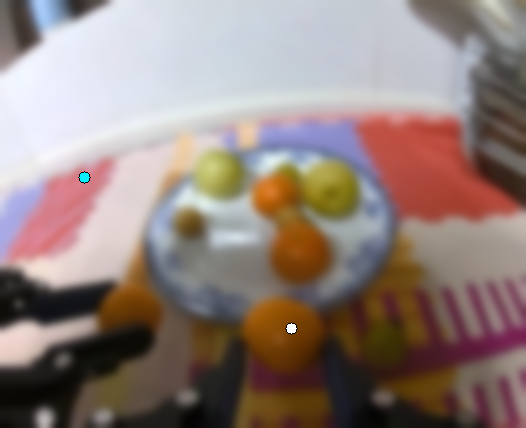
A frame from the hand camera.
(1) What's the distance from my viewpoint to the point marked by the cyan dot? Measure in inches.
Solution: 15.4
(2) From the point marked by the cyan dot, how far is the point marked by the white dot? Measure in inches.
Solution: 16.7
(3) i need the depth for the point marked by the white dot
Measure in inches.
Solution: 4.1
